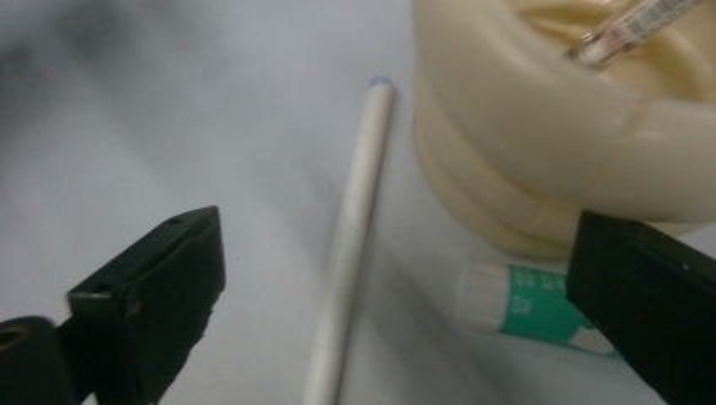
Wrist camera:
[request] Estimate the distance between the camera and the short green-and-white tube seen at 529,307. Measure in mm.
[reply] about 121 mm
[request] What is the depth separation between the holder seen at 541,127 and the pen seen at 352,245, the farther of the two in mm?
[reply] about 84 mm
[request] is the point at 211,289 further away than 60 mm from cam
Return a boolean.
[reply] true
